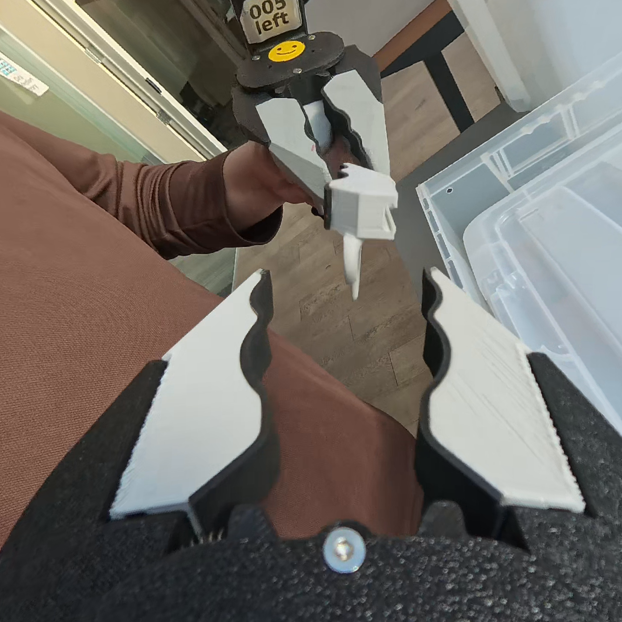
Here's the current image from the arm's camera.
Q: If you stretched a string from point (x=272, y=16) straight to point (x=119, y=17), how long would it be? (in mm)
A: ~5067 mm
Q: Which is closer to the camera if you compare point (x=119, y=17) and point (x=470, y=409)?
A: Point (x=470, y=409)
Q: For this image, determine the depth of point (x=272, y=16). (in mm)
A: ~248 mm
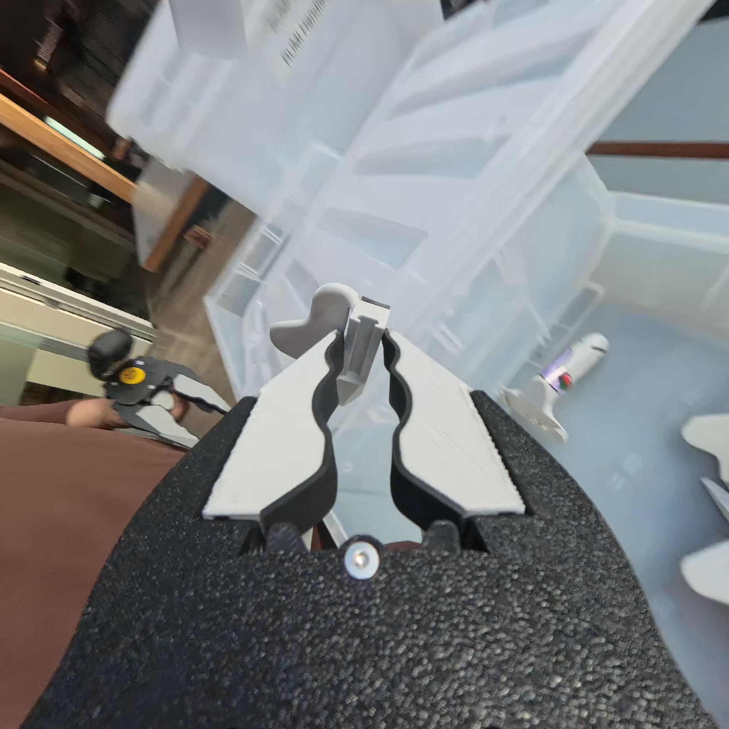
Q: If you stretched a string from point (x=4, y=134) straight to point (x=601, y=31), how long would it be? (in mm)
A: ~7524 mm
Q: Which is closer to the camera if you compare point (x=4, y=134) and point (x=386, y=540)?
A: Point (x=386, y=540)
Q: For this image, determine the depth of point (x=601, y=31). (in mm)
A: ~206 mm
